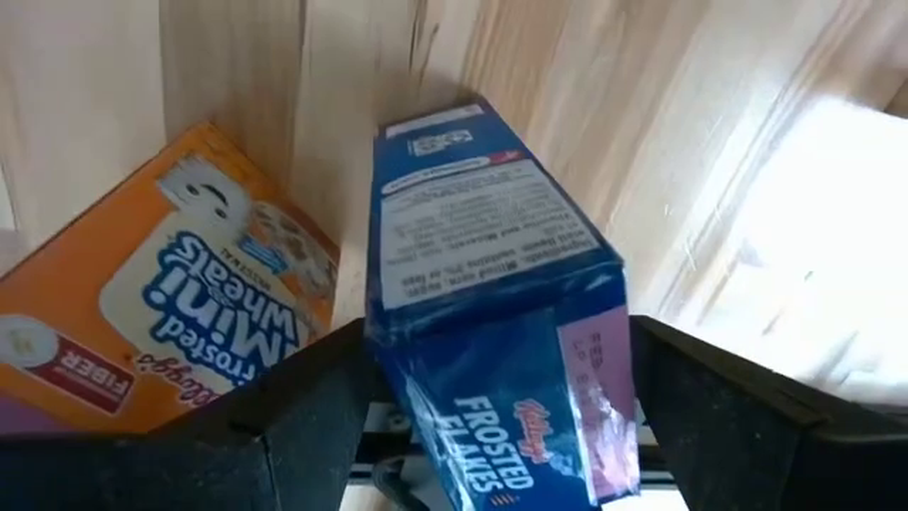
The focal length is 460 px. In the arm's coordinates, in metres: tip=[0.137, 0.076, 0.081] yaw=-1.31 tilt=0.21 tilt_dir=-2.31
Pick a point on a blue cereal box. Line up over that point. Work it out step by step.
Blue cereal box: at (497, 303)
Where the gripper would land: (463, 183)
Offset right in the image ≈ -0.008 m (measured in the arm's xy plane; from this camera angle, the point appears right of the landing spot)
Offset up in the image ≈ 0.027 m (measured in the arm's xy plane; from this camera angle, the point appears below the landing spot)
Image right, in the arm's axes = (cos(yaw), sin(yaw)) = (cos(-1.31), sin(-1.31)) = (0.258, -0.966)
Image up, in the arm's axes = (-sin(yaw), cos(yaw)) = (0.966, 0.258)
Move = offset right × image right + offset up × image up = -0.008 × (0.258, -0.966) + 0.027 × (0.966, 0.258) = (0.024, 0.015) m
Target = tip + move = (0.137, 0.076) + (0.024, 0.015) = (0.161, 0.091) m
Length of the move = √(0.024² + 0.015²) = 0.028 m
Lined up before moving (within 0.02 m)? 0.028 ≥ 0.02, so no
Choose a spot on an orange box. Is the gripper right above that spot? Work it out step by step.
Orange box: at (172, 295)
Where the gripper would land: (463, 183)
Offset right in the image ≈ -0.077 m
Offset up in the image ≈ 0.009 m (measured in the arm's xy plane; from this camera angle, the point appears below the landing spot)
Image right, in the arm's axes = (cos(yaw), sin(yaw)) = (cos(-1.31), sin(-1.31)) = (0.258, -0.966)
Image up, in the arm's axes = (-sin(yaw), cos(yaw)) = (0.966, 0.258)
Move = offset right × image right + offset up × image up = -0.077 × (0.258, -0.966) + 0.009 × (0.966, 0.258) = (-0.011, 0.077) m
Target = tip + move = (0.137, 0.076) + (-0.011, 0.077) = (0.126, 0.153) m
Length of the move = √((-0.011)² + 0.077²) = 0.078 m
Lined up (within 0.02 m)? 0.078 ≥ 0.02, so no
